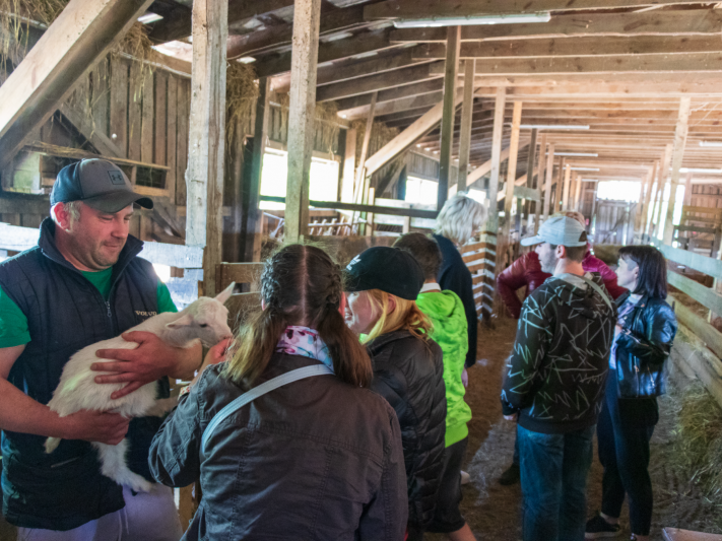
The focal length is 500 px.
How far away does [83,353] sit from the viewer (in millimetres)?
1685

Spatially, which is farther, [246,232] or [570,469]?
[246,232]

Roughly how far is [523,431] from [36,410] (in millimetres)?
2167

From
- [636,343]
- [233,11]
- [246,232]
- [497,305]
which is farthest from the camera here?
[497,305]

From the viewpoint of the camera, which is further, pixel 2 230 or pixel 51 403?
pixel 2 230

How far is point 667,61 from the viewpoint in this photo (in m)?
6.81

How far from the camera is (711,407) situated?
183 inches

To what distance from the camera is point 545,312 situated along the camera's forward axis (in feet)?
7.90

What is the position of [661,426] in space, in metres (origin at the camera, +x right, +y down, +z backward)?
(2.91, 1.52, -4.88)

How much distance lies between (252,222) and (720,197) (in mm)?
28678

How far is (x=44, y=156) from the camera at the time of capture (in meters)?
4.68

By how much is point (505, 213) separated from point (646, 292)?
23.3 feet

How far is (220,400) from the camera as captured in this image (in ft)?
4.01

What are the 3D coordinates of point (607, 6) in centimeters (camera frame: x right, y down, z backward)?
(248, -266, -505)

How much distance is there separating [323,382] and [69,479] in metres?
1.14

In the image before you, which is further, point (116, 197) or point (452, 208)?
point (452, 208)

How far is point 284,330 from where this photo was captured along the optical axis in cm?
128

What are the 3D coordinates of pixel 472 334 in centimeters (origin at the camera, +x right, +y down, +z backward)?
(75, 43, -337)

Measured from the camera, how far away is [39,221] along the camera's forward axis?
196 inches

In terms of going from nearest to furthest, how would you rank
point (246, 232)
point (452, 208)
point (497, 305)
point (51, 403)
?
point (51, 403) → point (452, 208) → point (246, 232) → point (497, 305)

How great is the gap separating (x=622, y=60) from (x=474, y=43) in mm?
2035

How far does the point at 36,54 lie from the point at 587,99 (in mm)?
9281

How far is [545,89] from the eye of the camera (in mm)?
9059
